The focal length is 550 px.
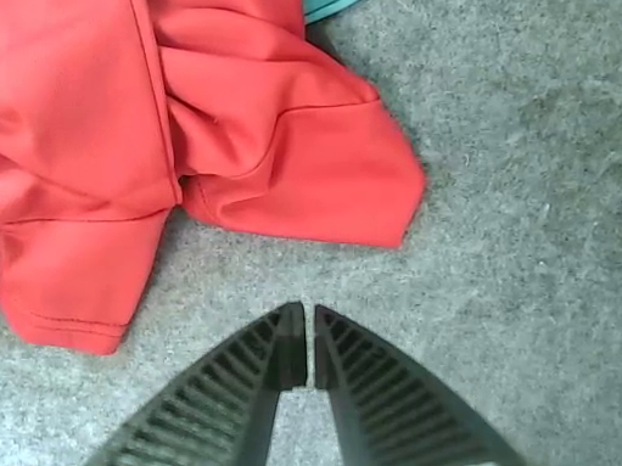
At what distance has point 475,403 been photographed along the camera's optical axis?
0.840 feet

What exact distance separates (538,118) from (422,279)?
0.088 m

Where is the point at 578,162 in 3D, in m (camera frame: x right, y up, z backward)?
(0.118, 0.031, -0.238)

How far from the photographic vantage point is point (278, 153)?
0.231 m

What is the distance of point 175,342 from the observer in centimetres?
27.1

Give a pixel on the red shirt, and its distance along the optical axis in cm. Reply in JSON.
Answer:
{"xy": [194, 118], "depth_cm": 21.0}

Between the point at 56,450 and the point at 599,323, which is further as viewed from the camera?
the point at 56,450

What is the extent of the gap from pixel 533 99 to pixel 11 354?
278mm

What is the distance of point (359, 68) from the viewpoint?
0.245 metres

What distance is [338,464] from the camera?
0.872ft

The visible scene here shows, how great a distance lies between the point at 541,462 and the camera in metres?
0.256

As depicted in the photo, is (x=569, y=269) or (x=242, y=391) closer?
(x=242, y=391)

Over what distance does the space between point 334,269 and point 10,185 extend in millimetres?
136

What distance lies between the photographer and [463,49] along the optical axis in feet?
0.783

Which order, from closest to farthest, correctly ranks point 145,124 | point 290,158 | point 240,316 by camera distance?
point 145,124, point 290,158, point 240,316

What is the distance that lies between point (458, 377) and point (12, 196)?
0.203 m

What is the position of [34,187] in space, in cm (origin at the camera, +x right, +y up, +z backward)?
(-10.3, 1.7, -21.1)

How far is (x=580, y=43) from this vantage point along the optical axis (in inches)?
9.17
